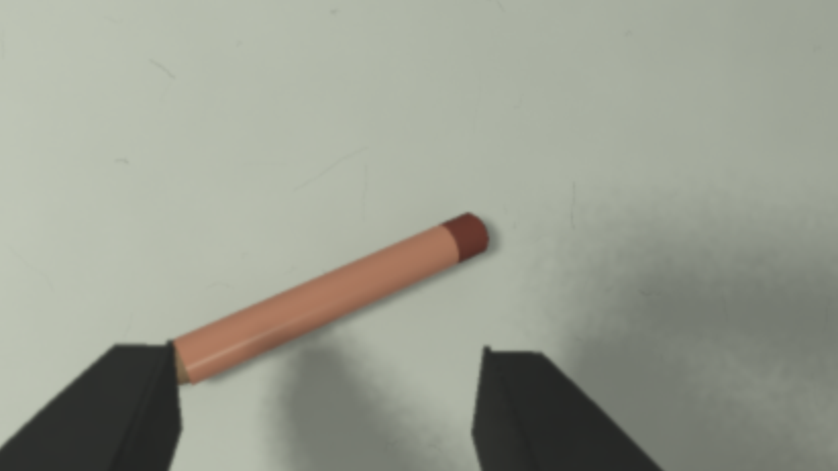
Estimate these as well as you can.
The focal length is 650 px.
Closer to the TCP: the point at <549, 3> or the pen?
the pen
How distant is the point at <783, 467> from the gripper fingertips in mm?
~169 mm
